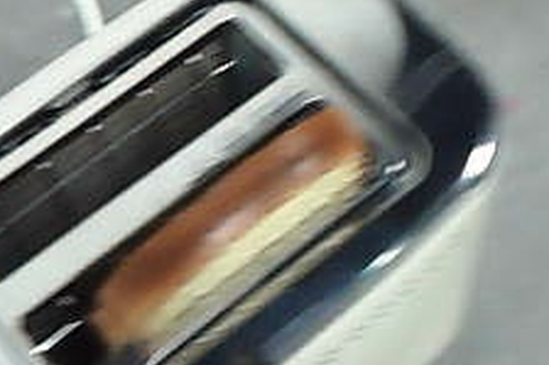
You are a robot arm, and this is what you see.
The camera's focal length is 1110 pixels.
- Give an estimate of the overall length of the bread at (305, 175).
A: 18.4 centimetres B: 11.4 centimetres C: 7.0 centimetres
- B: 11.4 centimetres
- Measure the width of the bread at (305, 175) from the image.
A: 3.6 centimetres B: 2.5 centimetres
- A: 3.6 centimetres
